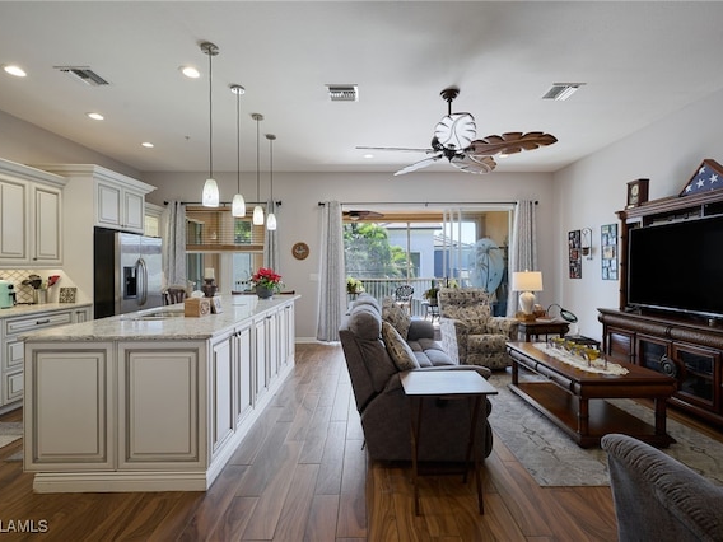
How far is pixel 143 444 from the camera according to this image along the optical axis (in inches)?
92.1

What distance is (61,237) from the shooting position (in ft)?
15.0

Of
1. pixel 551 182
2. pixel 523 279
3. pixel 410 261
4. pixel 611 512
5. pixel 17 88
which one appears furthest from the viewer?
pixel 410 261

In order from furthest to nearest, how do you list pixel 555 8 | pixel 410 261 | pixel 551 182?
pixel 410 261 > pixel 551 182 > pixel 555 8

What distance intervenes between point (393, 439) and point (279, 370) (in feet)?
6.91

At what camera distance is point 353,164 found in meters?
6.39

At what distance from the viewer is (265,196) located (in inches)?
271

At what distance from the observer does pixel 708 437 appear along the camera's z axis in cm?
292

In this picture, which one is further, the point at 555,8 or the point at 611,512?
the point at 555,8

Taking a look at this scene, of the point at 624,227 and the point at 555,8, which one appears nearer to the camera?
the point at 555,8

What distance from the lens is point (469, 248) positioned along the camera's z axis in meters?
7.34

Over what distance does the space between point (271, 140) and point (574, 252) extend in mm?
4919

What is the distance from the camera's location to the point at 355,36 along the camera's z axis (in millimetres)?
2839

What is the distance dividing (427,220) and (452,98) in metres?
4.91

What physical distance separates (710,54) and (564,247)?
390 cm

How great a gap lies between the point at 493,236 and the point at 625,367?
4676 millimetres

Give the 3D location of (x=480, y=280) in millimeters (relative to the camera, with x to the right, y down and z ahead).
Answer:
(2247, 178, 7374)

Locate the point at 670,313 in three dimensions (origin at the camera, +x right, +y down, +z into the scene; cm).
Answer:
(305, 42, 383)

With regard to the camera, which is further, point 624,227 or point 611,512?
point 624,227

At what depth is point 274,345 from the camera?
4.11 metres

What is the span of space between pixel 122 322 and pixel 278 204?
14.3ft

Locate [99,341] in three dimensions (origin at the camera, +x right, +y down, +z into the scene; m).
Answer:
(-1.51, 0.41, 2.30)

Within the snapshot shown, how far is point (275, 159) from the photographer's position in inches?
238
